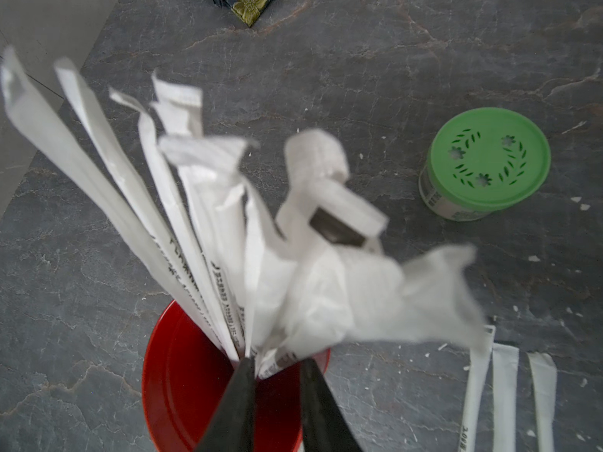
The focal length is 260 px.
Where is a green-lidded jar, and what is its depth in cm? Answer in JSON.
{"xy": [487, 167], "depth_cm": 17.5}
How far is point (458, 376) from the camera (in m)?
0.194
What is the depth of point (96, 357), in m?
0.288
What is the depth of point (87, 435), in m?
0.270
